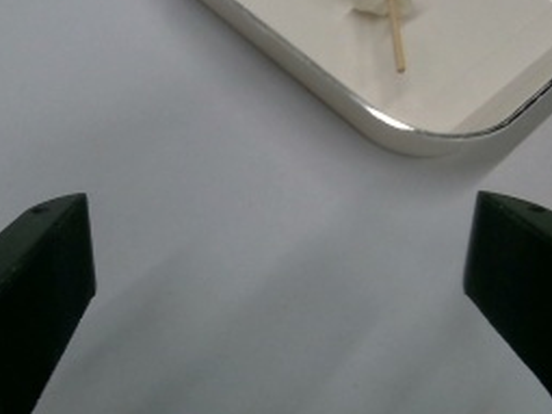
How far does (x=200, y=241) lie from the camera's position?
12.9 cm

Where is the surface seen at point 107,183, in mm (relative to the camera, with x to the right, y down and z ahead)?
(-50, -7, 135)

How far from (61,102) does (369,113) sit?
0.320ft

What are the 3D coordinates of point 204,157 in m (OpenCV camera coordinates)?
(-0.022, -0.015, 0.143)

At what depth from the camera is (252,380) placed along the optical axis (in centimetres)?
11.3

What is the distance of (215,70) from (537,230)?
115mm

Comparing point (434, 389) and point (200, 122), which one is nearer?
point (434, 389)

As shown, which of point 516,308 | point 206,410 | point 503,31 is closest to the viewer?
point 516,308

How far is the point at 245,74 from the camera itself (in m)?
0.16

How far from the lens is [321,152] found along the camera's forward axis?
0.492 ft

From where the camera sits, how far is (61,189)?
0.431 feet

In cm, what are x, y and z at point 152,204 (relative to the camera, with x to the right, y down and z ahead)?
(-3.6, -0.1, 13.3)

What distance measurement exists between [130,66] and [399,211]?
10.1 centimetres

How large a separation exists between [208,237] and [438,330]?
0.212ft

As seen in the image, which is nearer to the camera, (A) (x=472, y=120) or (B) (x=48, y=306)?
(B) (x=48, y=306)

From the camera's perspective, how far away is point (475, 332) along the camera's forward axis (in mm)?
127

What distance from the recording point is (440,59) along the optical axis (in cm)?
17.5

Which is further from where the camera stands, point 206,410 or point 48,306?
point 206,410

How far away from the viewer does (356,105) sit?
0.14 metres

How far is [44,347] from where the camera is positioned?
7.3 cm

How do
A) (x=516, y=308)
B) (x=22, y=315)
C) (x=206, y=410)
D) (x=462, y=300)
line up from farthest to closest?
(x=462, y=300) → (x=206, y=410) → (x=516, y=308) → (x=22, y=315)

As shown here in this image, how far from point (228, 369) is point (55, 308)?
0.05 metres

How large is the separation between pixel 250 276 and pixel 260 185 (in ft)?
0.10
